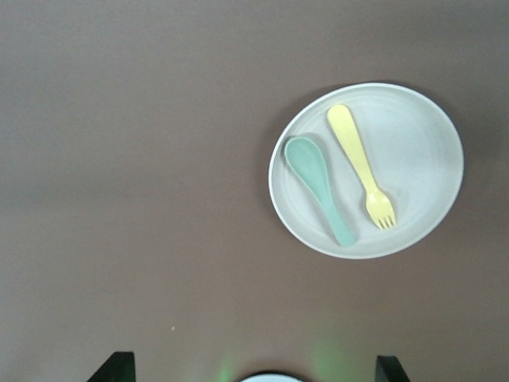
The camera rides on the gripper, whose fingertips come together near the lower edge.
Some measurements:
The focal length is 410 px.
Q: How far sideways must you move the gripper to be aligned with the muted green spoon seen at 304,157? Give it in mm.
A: 34 mm right
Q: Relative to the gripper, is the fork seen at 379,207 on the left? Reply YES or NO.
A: NO
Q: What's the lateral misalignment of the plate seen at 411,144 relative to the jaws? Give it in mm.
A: 145 mm right
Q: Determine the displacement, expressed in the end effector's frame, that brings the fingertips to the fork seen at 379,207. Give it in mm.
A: 119 mm right, 56 mm up, 297 mm forward
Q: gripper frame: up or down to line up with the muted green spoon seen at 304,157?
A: up
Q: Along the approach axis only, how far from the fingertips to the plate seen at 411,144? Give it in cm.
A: approximately 27 cm
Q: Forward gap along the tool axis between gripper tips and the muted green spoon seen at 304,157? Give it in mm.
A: approximately 273 mm
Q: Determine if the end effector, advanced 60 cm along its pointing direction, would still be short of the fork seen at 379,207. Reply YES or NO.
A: NO
